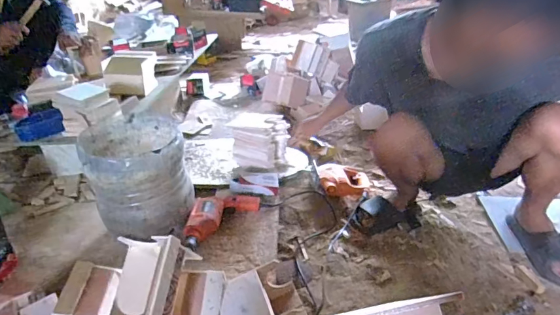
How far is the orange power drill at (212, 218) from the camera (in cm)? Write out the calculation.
Edges: (184, 245), (260, 198)
True size ≈ 24.0 cm
Size in pixels = √((260 - 184)² + (245 - 198)²) = 89 px
Focal length ≈ 400 px
Distance from the camera = focal length · true size / size in pixels = 400 · 24.0 / 89 = 107.9 cm
